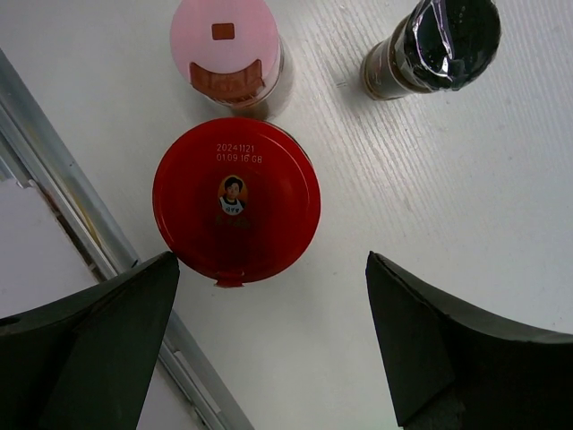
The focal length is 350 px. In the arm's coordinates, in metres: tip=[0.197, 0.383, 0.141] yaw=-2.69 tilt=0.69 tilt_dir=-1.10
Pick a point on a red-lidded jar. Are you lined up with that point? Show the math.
Red-lidded jar: at (237, 193)
Where the gripper would land if it went straight down: (271, 259)
Gap right in the image ≈ -0.013 m
Gap up in the image ≈ 0.028 m
Image right, in the arm's axes = (cos(yaw), sin(yaw)) = (cos(-2.69), sin(-2.69)) = (-0.900, -0.436)
Image up, in the arm's axes = (-sin(yaw), cos(yaw)) = (0.436, -0.900)
Move = gap right × image right + gap up × image up = -0.013 × (-0.900, -0.436) + 0.028 × (0.436, -0.900) = (0.024, -0.020) m
Target = tip + move = (0.197, 0.383) + (0.024, -0.020) = (0.221, 0.363) m
Distance to move = √(0.024² + (-0.020)²) = 0.031 m
Lined up (within 0.02 m)? 0.031 ≥ 0.02, so no
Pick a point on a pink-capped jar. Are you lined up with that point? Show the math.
Pink-capped jar: at (227, 47)
Where the gripper would land if it went straight down: (271, 259)
Gap right in the image ≈ -0.019 m
Gap up in the image ≈ 0.088 m
Image right, in the arm's axes = (cos(yaw), sin(yaw)) = (cos(-2.69), sin(-2.69)) = (-0.900, -0.436)
Image up, in the arm's axes = (-sin(yaw), cos(yaw)) = (0.436, -0.900)
Move = gap right × image right + gap up × image up = -0.019 × (-0.900, -0.436) + 0.088 × (0.436, -0.900) = (0.055, -0.071) m
Target = tip + move = (0.197, 0.383) + (0.055, -0.071) = (0.252, 0.312) m
Distance to move = √(0.055² + (-0.071)²) = 0.090 m
Lined up (within 0.02 m)? 0.090 ≥ 0.02, so no
